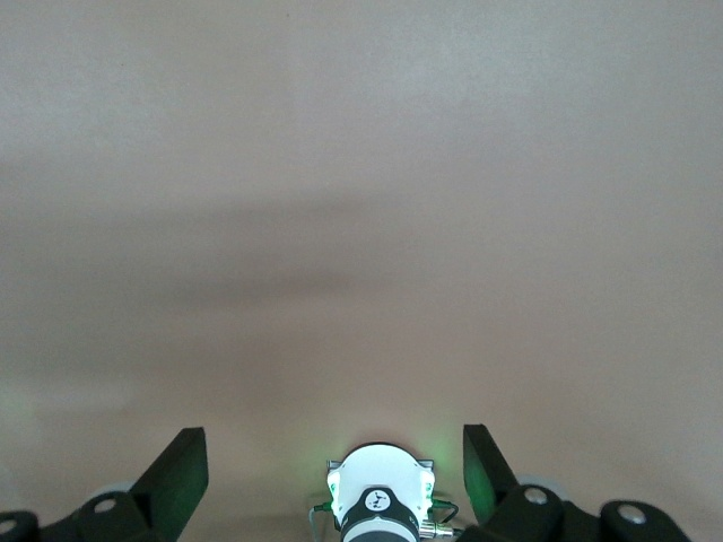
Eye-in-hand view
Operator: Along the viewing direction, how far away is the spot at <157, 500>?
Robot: around 4.5 in
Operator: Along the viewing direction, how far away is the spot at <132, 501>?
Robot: around 4.2 in
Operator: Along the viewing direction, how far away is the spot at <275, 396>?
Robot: around 29.5 in
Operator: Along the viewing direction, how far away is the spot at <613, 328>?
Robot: around 26.4 in
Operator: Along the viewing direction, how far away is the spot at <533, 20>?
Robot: around 21.3 in
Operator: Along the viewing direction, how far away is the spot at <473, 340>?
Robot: around 27.2 in
